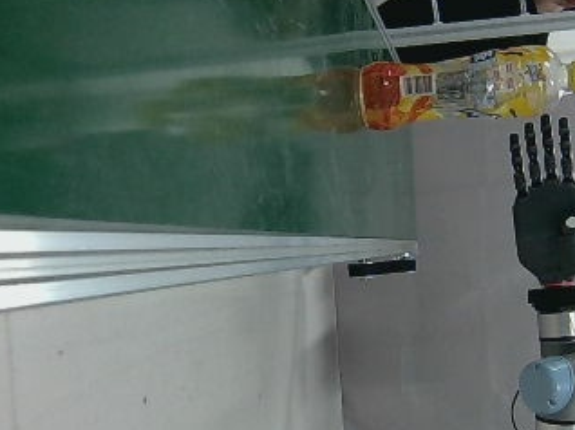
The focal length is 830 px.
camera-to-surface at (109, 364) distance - 27.3 inches
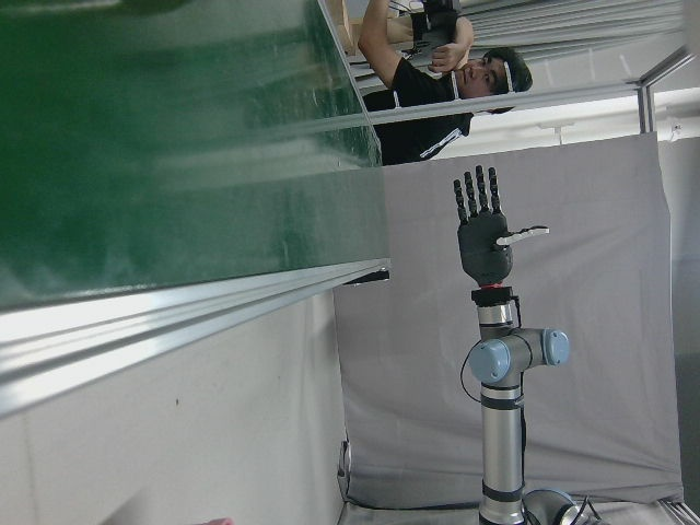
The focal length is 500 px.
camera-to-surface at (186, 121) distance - 6.8 inches
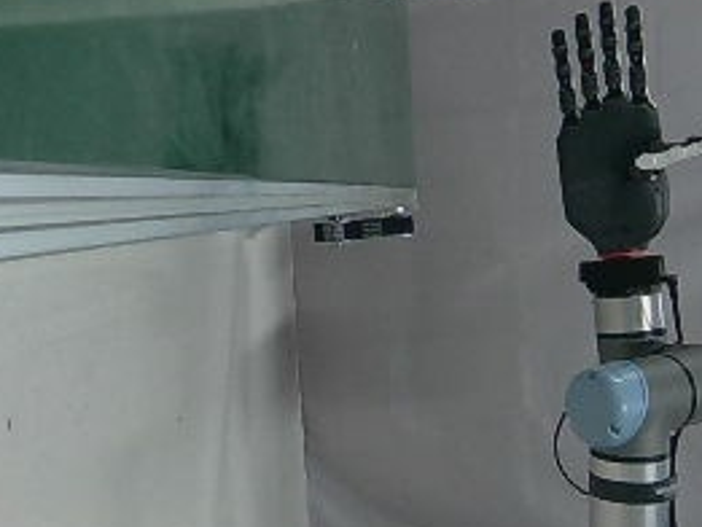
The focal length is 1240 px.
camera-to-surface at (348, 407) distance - 66.5 inches
